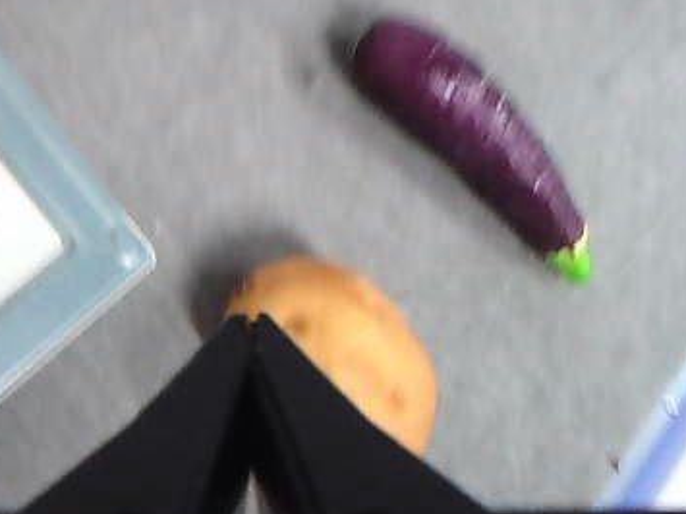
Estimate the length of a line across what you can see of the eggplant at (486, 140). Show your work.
Real size ≈ 3.9 cm
Edges: (458, 172), (515, 111)
Size in the image = √((515 − 458)² + (172 − 111)²) = 83 px
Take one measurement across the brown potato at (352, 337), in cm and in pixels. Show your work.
Real size ≈ 8.7 cm
Edges: (259, 269), (438, 400)
Size in the image = √((438 − 259)² + (400 − 269)²) = 222 px
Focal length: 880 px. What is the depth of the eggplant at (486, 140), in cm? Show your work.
Distance = focal length × real size / size in the image = 880 × 3.9 / 83 = 41.3 cm
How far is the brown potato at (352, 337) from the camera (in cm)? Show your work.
Distance = focal length × real size / size in the image = 880 × 8.7 / 222 = 34.5 cm
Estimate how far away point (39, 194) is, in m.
0.288
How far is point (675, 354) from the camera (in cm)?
48.7
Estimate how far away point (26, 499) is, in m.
0.317
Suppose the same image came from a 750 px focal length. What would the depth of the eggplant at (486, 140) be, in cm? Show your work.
Distance = focal length × real size / size in the image = 750 × 3.9 / 83 = 35.2 cm
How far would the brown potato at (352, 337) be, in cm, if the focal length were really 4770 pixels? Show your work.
Distance = focal length × real size / size in the image = 4770 × 8.7 / 222 = 186.9 cm
